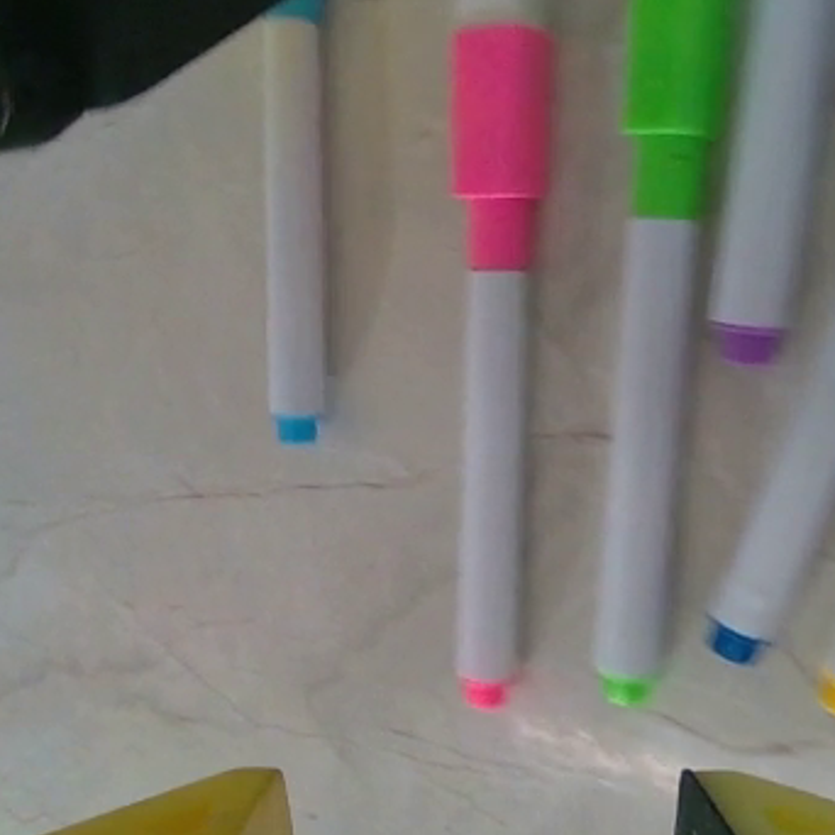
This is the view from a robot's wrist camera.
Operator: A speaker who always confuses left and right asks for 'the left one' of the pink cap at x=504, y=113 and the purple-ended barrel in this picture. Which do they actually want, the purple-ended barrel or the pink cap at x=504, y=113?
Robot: the purple-ended barrel
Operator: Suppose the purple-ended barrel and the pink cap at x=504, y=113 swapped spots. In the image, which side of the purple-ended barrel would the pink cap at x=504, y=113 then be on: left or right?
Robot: right
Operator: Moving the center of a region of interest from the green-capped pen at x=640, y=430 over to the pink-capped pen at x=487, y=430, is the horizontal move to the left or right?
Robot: left
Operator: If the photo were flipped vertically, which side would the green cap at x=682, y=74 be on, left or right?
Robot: right
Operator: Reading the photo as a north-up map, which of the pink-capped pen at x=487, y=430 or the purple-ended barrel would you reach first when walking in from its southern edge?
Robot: the pink-capped pen
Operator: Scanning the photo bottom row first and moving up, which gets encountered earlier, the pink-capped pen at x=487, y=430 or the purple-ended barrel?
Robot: the pink-capped pen
